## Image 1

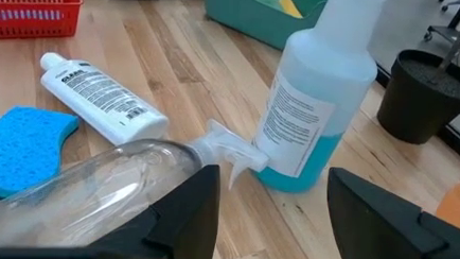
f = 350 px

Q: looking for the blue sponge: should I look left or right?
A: Left.
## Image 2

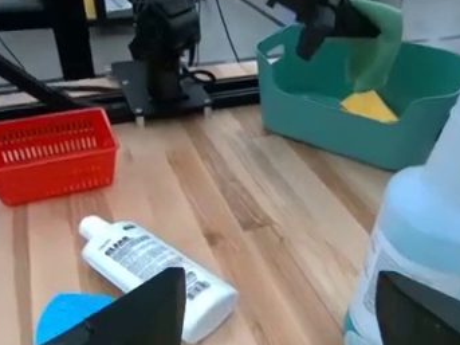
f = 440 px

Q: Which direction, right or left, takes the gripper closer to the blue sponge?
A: Left.
